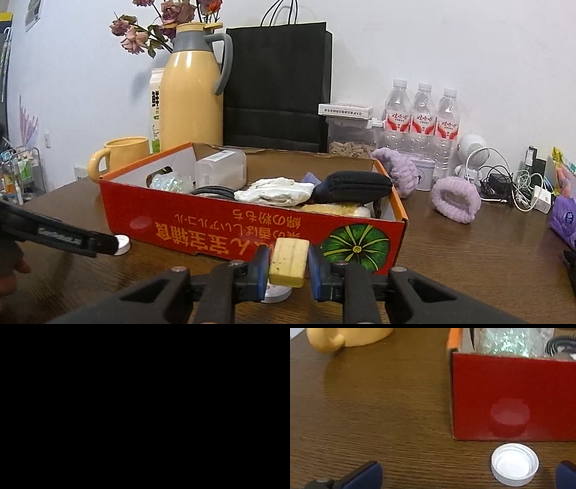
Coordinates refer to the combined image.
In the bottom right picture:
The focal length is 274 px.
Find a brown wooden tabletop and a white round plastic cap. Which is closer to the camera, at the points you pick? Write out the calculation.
Brown wooden tabletop: at (343, 408), depth ≈ 22.0 cm
White round plastic cap: at (515, 464), depth ≈ 16.4 cm
Comparison: 16.4 < 22.0
Closer: white round plastic cap
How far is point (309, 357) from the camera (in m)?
0.294
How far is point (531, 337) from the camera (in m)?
0.227
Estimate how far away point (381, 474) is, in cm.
13.2
